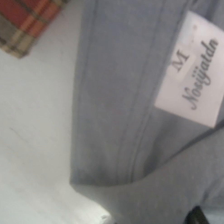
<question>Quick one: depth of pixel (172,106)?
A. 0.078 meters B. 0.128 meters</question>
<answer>A</answer>
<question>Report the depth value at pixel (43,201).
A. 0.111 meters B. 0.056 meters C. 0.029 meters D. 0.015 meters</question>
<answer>A</answer>
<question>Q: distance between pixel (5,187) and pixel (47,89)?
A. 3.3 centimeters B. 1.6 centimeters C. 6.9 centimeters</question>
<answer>C</answer>
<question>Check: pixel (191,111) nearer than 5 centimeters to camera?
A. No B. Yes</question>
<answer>A</answer>
